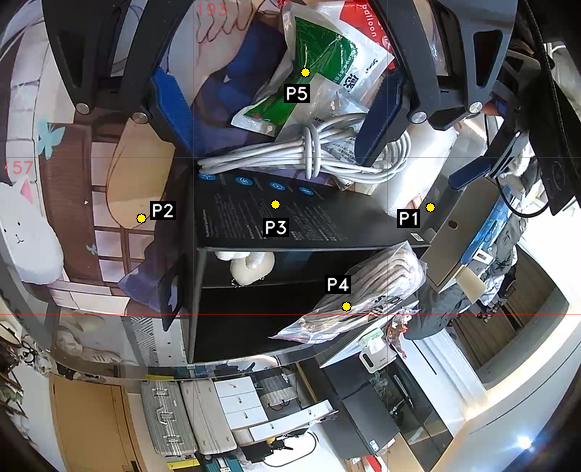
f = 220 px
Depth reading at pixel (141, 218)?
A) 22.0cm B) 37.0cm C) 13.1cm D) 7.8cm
C)
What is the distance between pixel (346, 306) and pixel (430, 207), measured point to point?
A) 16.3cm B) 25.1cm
B)
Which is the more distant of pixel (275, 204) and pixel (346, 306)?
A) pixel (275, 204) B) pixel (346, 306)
B)
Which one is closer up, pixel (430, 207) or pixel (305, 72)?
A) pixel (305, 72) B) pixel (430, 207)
A)
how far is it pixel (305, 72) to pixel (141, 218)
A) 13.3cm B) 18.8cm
A)
